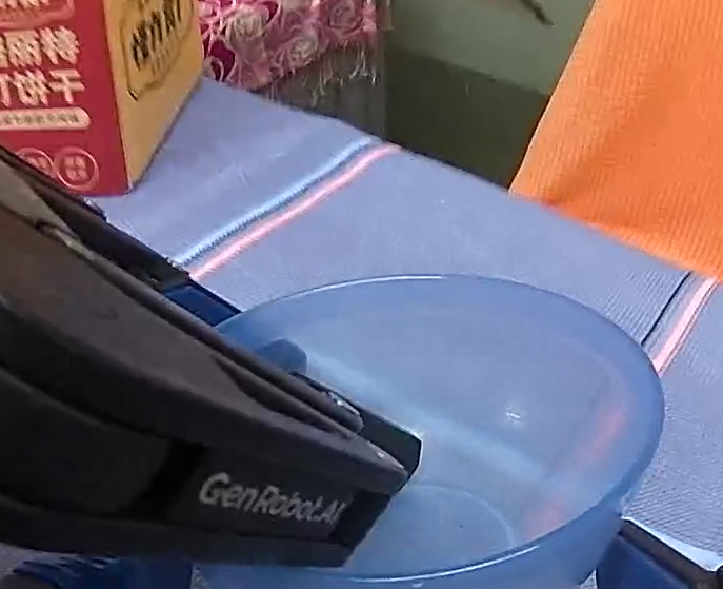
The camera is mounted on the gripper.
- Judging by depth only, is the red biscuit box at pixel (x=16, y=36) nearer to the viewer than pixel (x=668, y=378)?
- no
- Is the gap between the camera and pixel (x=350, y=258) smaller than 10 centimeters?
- no
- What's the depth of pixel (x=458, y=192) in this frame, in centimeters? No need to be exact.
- 32 centimeters
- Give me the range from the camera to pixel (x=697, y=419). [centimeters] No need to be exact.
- 22 centimeters
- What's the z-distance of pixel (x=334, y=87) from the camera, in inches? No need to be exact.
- 53 inches
